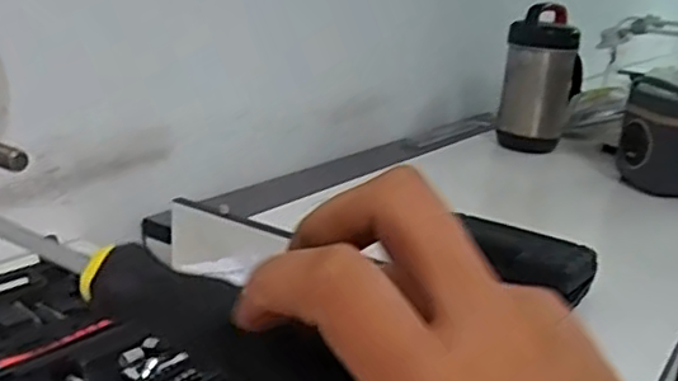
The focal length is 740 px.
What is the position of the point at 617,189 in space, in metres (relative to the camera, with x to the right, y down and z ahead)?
(0.557, -0.002, 1.438)

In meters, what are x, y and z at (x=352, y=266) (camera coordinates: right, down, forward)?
(0.003, 0.016, 0.151)

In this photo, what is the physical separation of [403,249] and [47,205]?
0.788m

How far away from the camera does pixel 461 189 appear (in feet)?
5.537

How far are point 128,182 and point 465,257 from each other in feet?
3.045

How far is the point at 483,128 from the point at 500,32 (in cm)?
21.7

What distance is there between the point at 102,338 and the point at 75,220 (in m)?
0.296

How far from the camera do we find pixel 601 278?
5.329 feet

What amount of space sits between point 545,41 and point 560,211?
1.205 feet

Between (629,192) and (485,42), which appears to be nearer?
(629,192)

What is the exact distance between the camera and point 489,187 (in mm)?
1671

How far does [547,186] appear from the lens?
1.584m

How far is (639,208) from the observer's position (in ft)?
4.725

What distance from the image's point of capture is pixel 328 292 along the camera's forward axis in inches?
5.92

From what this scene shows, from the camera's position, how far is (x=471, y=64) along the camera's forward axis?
1657mm

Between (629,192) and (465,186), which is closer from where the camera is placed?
(629,192)

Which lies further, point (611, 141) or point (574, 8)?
point (574, 8)

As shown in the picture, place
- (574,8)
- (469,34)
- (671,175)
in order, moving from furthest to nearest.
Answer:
1. (574,8)
2. (469,34)
3. (671,175)

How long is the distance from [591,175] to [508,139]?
0.701 feet

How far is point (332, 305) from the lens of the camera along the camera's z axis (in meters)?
0.150

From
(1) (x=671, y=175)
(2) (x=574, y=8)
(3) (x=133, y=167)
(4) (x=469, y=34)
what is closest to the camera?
(3) (x=133, y=167)

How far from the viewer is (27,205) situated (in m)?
0.845

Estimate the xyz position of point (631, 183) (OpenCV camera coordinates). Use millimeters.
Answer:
(579, -14, 1421)
